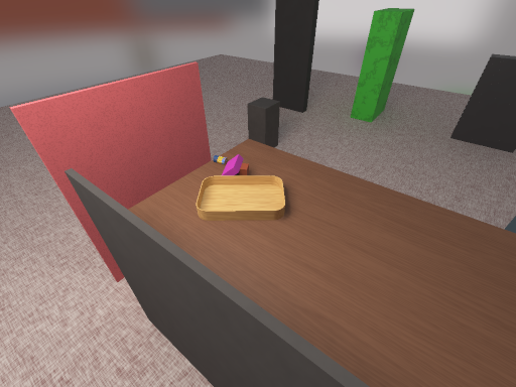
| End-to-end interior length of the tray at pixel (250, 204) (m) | 0.31 metres |
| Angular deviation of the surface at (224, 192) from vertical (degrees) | 90 deg |
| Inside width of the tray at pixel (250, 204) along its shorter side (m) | 0.20 metres |
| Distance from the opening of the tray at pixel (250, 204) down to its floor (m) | 0.04 metres |
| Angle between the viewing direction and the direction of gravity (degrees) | 51 deg |
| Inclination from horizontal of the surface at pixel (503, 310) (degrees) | 0 deg |
